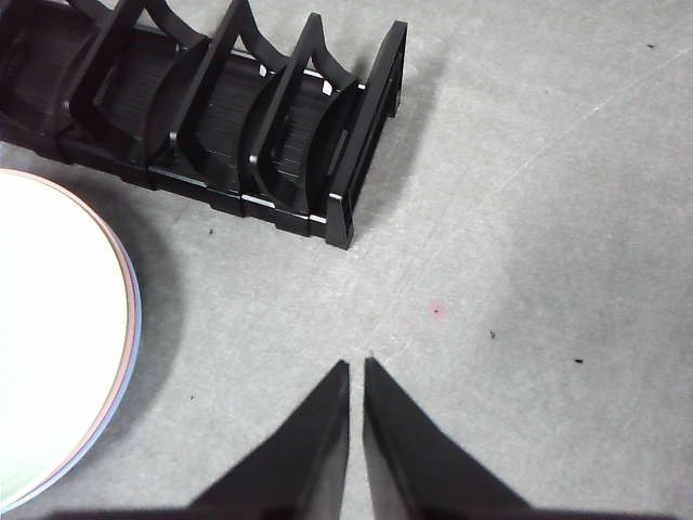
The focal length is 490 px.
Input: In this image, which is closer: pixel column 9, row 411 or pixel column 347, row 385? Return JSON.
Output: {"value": "pixel column 347, row 385"}
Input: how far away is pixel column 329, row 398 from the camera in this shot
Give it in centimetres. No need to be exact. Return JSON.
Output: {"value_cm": 10}
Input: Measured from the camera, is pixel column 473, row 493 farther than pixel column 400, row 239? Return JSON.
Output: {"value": false}
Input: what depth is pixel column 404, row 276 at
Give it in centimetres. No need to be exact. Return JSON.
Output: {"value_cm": 32}
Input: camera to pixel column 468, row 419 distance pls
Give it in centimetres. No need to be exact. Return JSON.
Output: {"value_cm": 29}
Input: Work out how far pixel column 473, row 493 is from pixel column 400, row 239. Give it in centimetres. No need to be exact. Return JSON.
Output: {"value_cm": 26}
